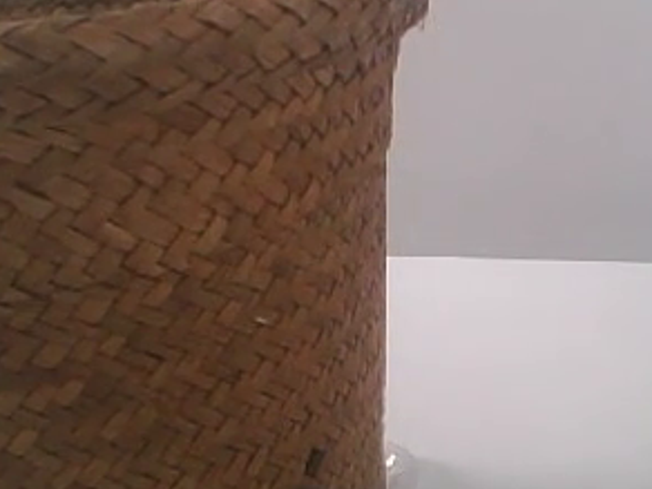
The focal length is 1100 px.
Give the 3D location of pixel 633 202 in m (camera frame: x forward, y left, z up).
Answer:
(0.961, -0.269, 0.037)

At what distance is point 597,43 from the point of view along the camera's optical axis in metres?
0.921

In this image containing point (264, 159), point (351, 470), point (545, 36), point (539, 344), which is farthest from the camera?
point (545, 36)

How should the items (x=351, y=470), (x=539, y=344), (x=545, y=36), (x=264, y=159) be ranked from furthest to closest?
(x=545, y=36) → (x=539, y=344) → (x=351, y=470) → (x=264, y=159)

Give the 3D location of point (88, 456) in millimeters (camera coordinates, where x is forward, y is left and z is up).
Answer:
(274, 59, -53)

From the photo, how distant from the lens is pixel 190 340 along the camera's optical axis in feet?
0.879

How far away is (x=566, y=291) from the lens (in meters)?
0.682

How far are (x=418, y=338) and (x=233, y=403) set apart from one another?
0.358 meters

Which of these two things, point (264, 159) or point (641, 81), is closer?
point (264, 159)

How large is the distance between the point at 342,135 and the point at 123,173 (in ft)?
0.208

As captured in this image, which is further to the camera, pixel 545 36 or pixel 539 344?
pixel 545 36

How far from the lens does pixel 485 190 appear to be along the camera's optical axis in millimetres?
975

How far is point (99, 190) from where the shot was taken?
24.2 cm

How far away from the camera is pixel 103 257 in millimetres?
250

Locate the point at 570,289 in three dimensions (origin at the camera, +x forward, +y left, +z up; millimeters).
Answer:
(686, -153, -28)

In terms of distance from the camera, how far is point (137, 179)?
244 millimetres

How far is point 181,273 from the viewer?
10.22 inches

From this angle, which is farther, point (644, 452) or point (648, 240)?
point (648, 240)

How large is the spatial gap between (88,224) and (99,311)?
0.90 inches

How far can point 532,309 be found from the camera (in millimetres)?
659

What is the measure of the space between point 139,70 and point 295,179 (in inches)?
2.21

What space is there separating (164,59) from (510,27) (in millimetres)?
736

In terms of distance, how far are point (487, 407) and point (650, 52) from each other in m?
0.480
